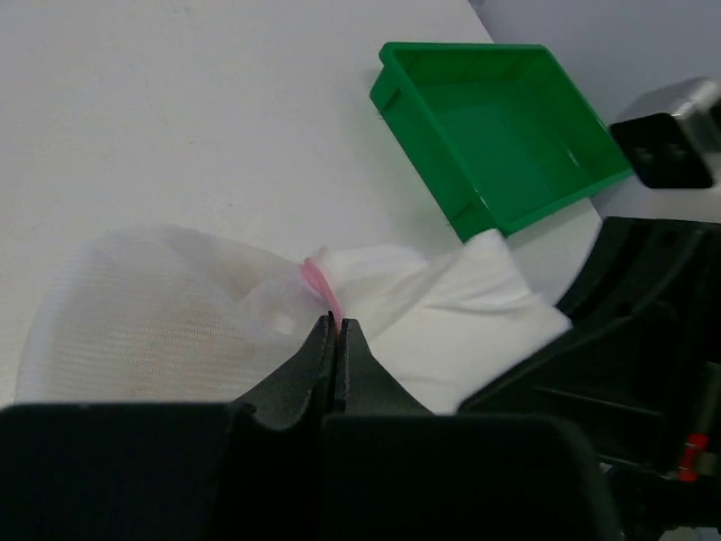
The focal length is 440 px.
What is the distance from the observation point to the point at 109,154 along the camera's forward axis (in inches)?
13.25

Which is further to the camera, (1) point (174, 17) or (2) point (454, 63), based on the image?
(2) point (454, 63)

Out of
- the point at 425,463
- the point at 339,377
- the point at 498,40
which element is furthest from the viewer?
the point at 498,40

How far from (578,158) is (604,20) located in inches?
7.99

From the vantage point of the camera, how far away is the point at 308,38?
51.4 centimetres

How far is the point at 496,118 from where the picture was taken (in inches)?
24.94

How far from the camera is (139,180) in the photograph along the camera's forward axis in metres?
0.339

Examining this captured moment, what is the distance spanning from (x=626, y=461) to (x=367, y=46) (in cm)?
54.4

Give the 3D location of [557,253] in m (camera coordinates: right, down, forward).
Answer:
(0.256, -0.026, 0.568)

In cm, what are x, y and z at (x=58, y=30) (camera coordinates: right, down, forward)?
(-25.0, -20.1, 36.3)

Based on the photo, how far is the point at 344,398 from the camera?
0.264 feet

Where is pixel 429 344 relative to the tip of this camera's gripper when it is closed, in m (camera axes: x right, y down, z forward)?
(0.034, 0.011, 0.028)

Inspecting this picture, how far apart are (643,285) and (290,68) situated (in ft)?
1.388

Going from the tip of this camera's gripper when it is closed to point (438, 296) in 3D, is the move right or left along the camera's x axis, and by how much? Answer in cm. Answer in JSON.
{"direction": "right", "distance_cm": 3.8}

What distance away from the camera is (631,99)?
645 mm

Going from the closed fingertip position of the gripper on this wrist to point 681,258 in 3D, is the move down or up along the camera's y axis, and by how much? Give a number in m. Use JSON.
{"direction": "up", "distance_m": 0.023}

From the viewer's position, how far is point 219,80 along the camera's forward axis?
0.422 metres

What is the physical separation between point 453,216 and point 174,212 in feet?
0.929

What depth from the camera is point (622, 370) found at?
0.176m

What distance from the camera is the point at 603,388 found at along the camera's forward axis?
17.8 centimetres

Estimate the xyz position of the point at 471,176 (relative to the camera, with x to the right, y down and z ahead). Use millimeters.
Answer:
(113, -98, 444)

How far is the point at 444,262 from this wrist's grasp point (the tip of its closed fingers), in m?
0.059

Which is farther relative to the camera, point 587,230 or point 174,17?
point 587,230

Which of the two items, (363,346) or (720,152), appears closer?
(363,346)

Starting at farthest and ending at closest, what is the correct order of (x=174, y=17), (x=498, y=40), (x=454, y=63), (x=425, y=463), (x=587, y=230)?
(x=498, y=40)
(x=587, y=230)
(x=454, y=63)
(x=174, y=17)
(x=425, y=463)

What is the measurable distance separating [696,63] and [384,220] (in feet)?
1.626

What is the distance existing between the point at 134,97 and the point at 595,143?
628 millimetres
